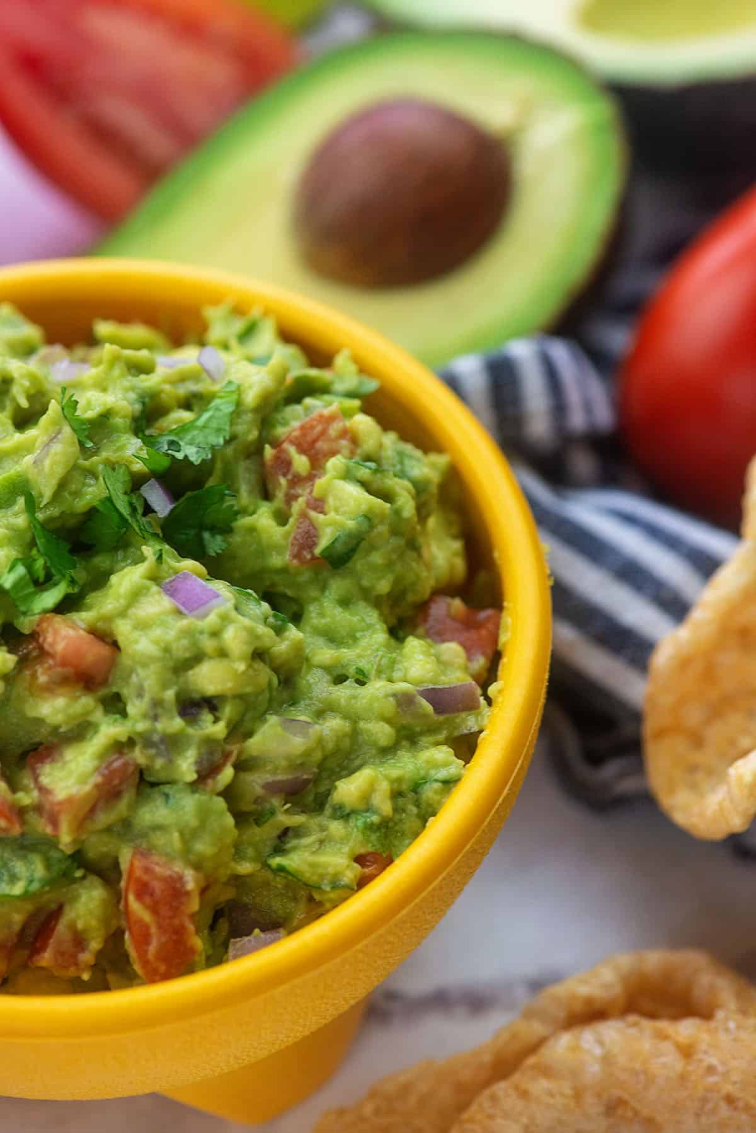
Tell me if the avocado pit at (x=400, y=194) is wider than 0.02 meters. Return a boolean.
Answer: True
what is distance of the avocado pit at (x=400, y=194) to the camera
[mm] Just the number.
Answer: 309
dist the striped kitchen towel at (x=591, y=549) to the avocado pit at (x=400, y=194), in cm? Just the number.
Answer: 7.0
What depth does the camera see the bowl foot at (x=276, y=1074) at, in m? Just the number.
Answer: 0.251
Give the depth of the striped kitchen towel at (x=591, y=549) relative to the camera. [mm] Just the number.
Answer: 287
